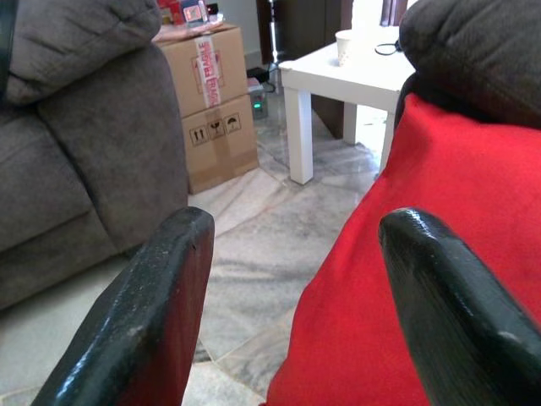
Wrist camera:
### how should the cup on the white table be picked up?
gently, keeping it upright

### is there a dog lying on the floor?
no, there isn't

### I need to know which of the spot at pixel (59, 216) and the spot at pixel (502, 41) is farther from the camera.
the spot at pixel (59, 216)

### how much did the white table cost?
i can't tell the table's price from a photo.

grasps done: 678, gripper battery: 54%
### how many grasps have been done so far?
678 grasps have been done so far.

